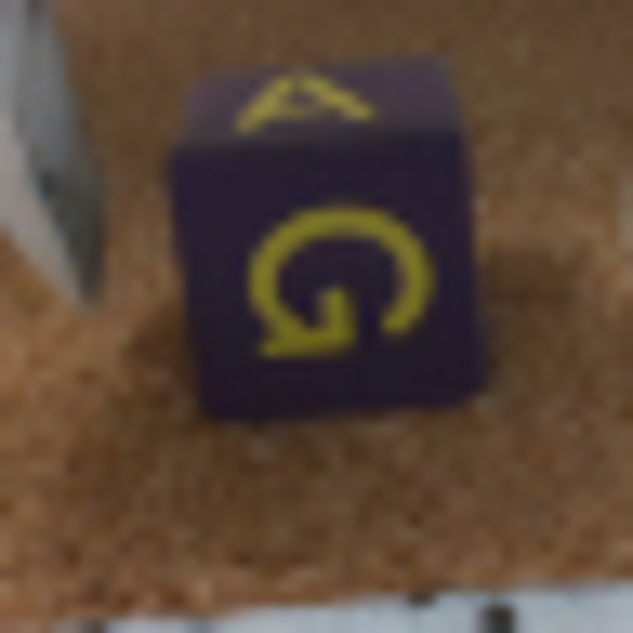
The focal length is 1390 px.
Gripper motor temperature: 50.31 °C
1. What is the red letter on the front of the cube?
The letter on the front of the cube is yellow, not red, and it looks like a G turned on its side.
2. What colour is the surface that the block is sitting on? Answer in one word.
Brown
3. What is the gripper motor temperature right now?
The gripper motor temperature is 50.31 °C.
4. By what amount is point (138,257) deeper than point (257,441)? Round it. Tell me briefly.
Approximately 5cm.
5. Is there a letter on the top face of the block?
Yes, there is.
